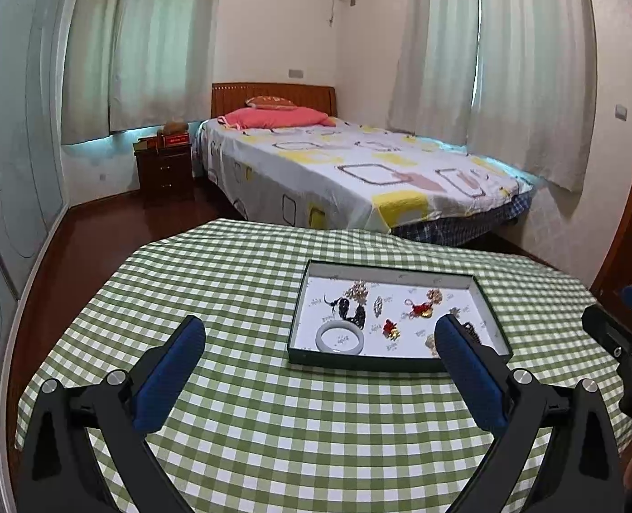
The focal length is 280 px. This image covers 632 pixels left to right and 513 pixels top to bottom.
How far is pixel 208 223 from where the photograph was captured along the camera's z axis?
0.722 meters

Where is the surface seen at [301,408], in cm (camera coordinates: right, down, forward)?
(-1.8, 18.0, 29.6)

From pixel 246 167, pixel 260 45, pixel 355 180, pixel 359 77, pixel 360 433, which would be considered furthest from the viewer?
pixel 359 77

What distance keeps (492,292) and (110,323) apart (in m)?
0.722

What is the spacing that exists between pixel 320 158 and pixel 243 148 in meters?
0.541

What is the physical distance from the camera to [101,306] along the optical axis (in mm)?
388

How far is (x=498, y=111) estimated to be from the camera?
134.0 centimetres

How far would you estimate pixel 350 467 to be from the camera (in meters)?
0.232

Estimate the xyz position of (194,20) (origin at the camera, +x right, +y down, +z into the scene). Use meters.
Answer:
(-1.018, -1.908, 1.504)

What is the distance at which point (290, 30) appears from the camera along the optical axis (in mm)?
2089

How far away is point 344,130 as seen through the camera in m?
2.080

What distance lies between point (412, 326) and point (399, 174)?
702 millimetres

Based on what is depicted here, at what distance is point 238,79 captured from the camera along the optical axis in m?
2.122

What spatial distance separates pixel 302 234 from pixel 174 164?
1.722 meters

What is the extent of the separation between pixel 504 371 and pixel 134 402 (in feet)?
0.373

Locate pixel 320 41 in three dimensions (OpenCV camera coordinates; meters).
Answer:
(0.038, -2.256, 2.312)

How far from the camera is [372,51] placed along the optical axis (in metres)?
2.103

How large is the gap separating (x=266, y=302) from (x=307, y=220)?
53.1 centimetres

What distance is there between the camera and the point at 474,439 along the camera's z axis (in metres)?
0.245

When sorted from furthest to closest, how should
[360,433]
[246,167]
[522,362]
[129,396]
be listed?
[246,167], [522,362], [360,433], [129,396]

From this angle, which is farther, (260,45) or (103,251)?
(260,45)

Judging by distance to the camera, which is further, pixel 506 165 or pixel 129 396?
pixel 506 165
